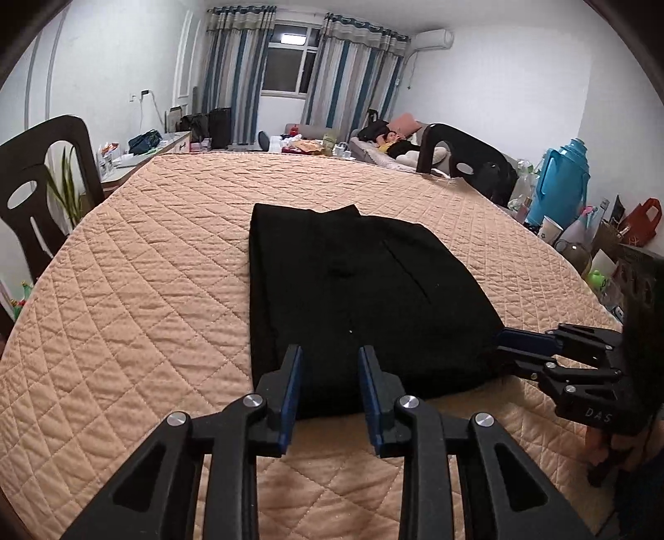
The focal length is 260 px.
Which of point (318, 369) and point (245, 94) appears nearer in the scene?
point (318, 369)

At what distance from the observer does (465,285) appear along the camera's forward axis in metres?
0.21

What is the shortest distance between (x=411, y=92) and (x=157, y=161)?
13.763 ft

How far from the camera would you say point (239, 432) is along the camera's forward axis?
63mm

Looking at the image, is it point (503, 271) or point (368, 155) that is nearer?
point (503, 271)

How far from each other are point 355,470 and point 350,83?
4.52 meters

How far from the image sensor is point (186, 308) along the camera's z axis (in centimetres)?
16.8

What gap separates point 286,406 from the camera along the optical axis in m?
0.08

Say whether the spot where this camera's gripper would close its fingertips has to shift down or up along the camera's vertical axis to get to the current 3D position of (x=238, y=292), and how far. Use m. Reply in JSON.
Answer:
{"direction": "up", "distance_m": 0.030}

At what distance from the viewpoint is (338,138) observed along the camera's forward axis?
11.526 ft

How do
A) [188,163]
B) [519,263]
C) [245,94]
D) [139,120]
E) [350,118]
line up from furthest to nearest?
[350,118] → [245,94] → [139,120] → [188,163] → [519,263]

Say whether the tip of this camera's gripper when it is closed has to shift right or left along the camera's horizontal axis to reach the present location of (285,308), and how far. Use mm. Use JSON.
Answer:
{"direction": "left", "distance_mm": 26}

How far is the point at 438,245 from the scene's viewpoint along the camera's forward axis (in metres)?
0.25

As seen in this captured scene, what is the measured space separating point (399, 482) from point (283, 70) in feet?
14.82

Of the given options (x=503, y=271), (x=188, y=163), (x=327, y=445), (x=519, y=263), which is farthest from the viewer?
(x=188, y=163)

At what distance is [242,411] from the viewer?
0.07 metres

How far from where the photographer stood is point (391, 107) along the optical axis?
3483 millimetres

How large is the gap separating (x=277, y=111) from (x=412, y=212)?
4.03 m

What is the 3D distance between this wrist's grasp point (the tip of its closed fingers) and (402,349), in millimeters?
46

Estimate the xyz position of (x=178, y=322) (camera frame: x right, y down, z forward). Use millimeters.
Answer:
(-106, 26, 158)

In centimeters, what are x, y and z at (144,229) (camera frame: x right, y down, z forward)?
(-20.8, -6.4, 22.9)

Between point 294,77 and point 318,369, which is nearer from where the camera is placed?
point 318,369

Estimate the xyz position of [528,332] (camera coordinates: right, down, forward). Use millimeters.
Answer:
(159, 37, 154)

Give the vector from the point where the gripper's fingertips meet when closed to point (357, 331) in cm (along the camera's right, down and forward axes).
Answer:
(1.8, -0.8, 1.9)

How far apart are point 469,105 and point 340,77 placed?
82.60 inches

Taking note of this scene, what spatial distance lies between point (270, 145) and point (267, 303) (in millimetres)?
2016

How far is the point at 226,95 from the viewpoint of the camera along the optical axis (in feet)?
9.47
